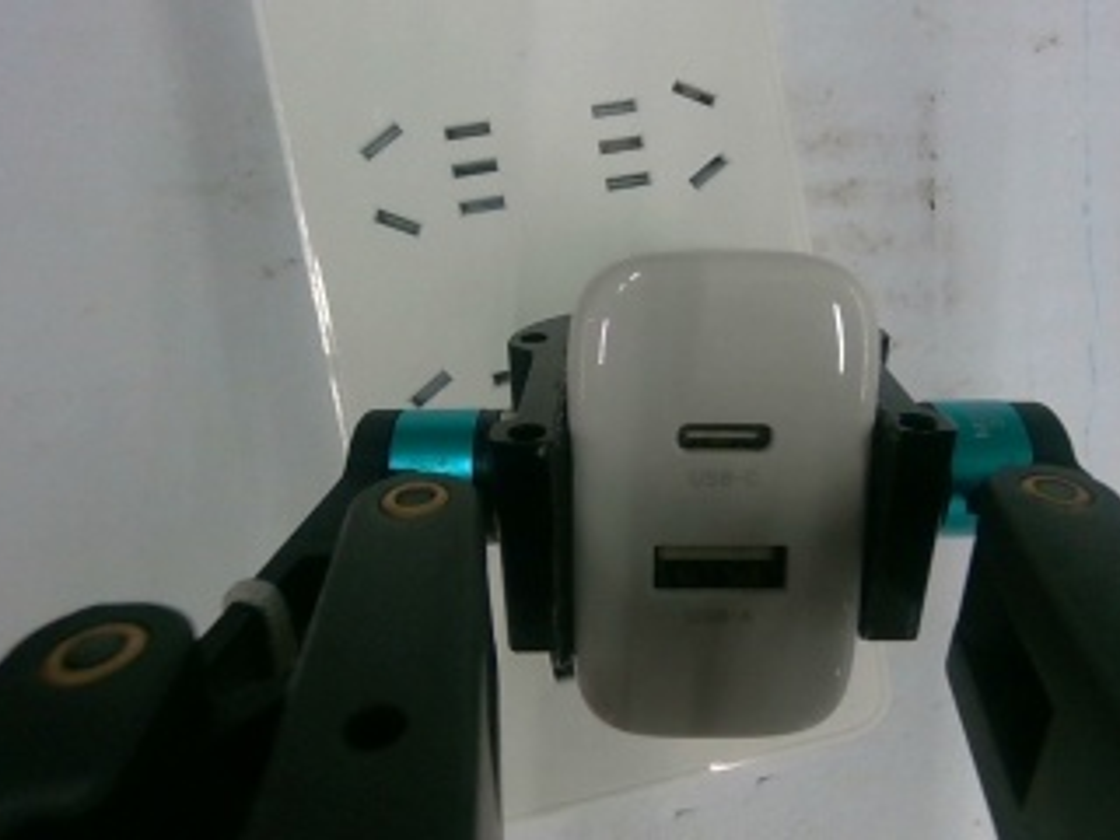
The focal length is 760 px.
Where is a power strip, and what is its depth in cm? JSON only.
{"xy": [533, 194], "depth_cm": 12.9}
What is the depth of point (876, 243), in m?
0.167
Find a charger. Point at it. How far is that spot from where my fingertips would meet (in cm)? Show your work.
Where the fingertips would meet: pixel (689, 463), depth: about 11.2 cm
Charger: pixel (719, 509), depth: about 8.9 cm
Ahead = object depth - fingertip depth = 8.9 - 11.2 = -2.3 cm
Right of the fingertips: about 0.2 cm
Down from the fingertips: about 0.4 cm
Distance = sqrt(ahead^2 + right^2 + down^2) = sqrt((-2.3)^2 + 0.2^2 + 0.4^2) = 2.3 cm
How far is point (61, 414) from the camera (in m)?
0.149
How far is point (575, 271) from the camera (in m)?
0.130
